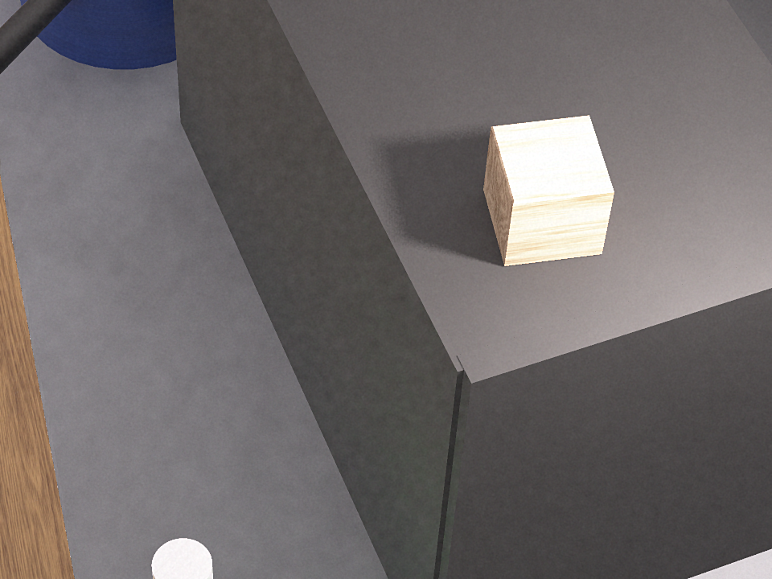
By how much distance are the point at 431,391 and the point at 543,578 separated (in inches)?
7.86

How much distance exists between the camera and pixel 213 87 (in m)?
1.35

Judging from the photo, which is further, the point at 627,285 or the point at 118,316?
the point at 118,316

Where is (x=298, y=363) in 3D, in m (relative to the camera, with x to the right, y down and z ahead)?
(-0.057, 0.048, 1.340)

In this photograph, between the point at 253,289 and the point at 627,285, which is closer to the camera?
the point at 627,285

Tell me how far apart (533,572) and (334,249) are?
0.725ft

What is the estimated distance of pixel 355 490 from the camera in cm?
128.6

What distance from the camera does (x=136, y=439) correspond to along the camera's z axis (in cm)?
132.5

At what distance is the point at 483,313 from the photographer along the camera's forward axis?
3.333 feet

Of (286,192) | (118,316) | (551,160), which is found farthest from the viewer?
(118,316)

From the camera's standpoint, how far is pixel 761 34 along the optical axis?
1337mm

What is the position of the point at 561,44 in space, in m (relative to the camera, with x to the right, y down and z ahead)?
(0.098, -0.136, 1.129)

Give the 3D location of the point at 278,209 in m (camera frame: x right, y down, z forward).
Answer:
(-0.067, -0.050, 1.266)

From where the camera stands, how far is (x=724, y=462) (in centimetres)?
116.9

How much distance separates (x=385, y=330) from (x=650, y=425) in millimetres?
152

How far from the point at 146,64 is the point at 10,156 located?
12.8 cm

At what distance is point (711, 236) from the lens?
1.05 m

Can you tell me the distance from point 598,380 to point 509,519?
122 mm

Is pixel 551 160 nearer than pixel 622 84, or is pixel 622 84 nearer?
pixel 551 160

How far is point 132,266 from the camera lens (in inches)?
55.51

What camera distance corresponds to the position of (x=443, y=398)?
103.2 cm

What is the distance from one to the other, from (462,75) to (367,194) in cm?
10.0

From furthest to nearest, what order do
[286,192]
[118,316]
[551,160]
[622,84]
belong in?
[118,316] > [286,192] > [622,84] > [551,160]
